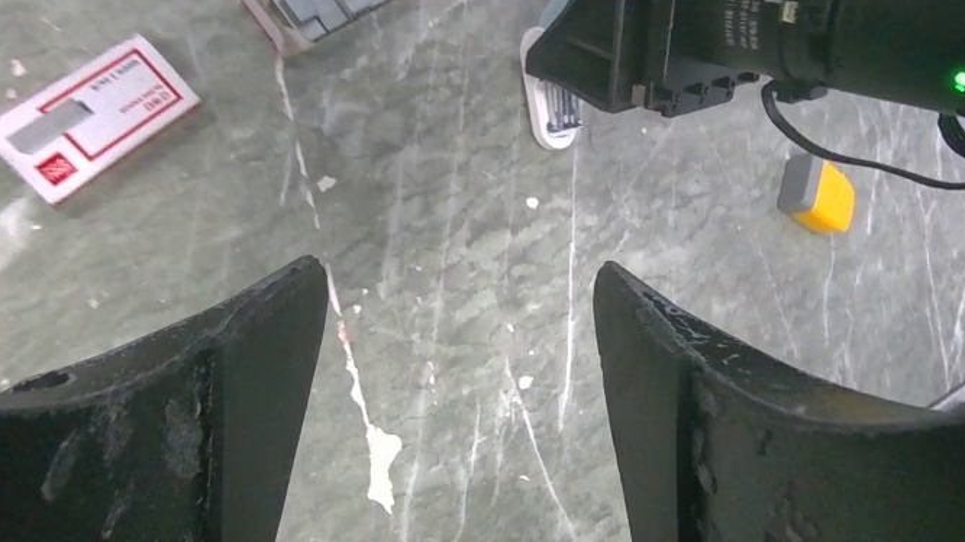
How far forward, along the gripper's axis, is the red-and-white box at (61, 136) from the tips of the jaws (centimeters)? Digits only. 8.4
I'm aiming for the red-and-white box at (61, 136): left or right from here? left
